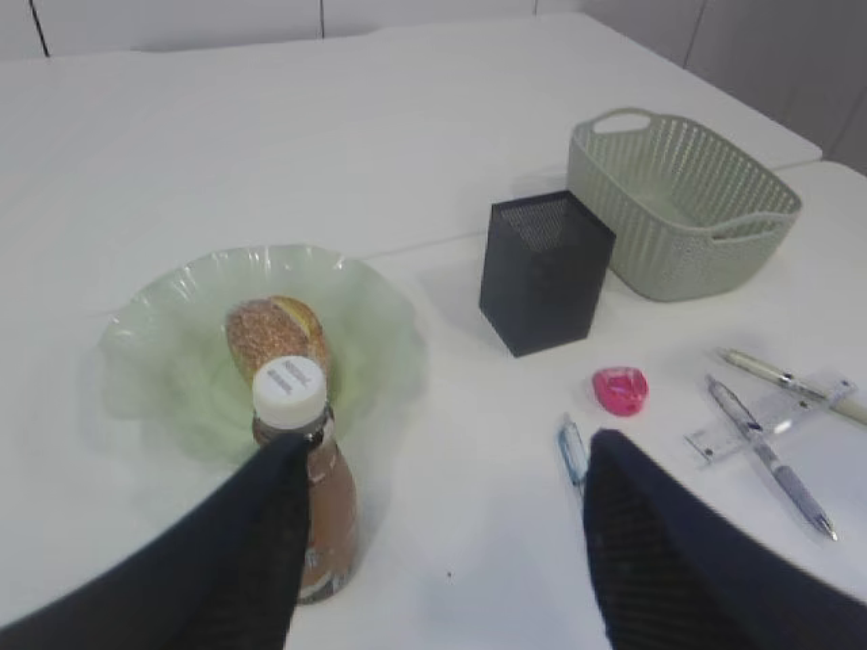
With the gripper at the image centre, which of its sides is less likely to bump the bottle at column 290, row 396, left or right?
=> right
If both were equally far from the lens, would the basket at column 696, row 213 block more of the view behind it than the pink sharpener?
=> yes
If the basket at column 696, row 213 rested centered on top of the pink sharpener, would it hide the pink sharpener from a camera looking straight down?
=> yes
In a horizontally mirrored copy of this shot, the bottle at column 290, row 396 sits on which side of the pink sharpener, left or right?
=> right
